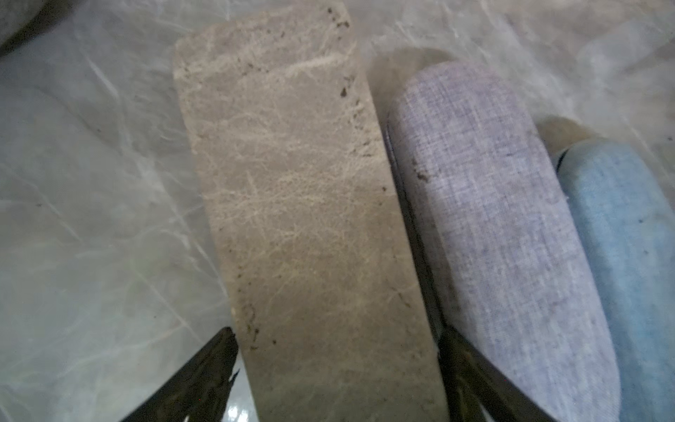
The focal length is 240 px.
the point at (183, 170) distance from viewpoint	10.9 cm.
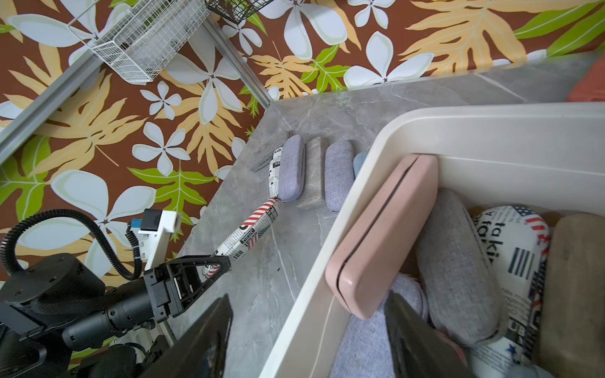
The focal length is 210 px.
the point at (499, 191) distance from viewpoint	22.0 cm.
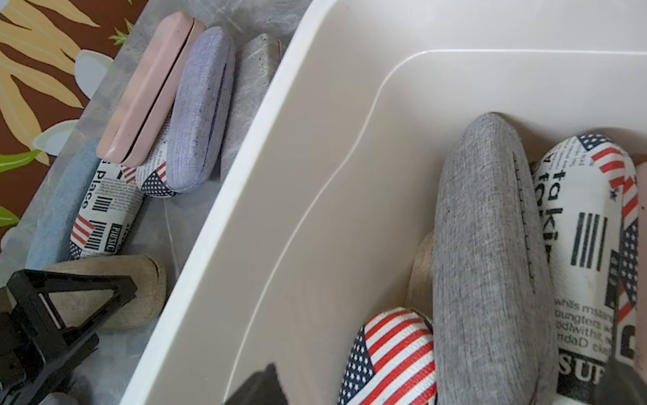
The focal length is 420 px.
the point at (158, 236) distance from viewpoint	49.5 cm.
